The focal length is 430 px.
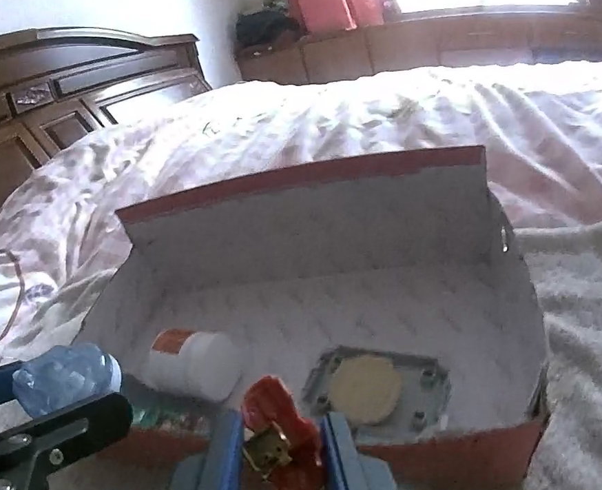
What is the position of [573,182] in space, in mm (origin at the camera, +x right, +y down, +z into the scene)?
(246, -67, 323)

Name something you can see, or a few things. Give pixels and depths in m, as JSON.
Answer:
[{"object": "grey plate", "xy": [421, 398], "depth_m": 0.173}, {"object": "box", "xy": [459, 456], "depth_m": 0.141}, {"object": "white bottle", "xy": [195, 363], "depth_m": 0.223}]

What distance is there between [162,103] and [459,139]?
147.9 centimetres

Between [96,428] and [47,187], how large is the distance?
67.4 cm

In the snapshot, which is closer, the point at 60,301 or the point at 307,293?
the point at 307,293

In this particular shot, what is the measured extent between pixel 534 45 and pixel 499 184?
213.0cm

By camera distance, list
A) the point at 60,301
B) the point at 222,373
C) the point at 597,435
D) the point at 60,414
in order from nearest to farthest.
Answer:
the point at 60,414 < the point at 597,435 < the point at 222,373 < the point at 60,301

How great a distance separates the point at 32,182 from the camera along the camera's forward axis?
67.1 centimetres

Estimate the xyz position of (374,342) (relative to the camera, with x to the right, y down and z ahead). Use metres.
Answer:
(0.045, 0.058, 0.246)

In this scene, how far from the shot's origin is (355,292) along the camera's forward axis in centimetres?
28.9

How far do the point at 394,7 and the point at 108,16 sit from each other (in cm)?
176.1

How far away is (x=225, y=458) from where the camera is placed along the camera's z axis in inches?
3.40

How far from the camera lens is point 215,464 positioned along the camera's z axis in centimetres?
8.4

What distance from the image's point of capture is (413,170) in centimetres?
24.9

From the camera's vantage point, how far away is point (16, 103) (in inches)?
40.97

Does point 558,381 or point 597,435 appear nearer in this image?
point 597,435

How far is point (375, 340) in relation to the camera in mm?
247

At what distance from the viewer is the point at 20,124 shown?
1013mm
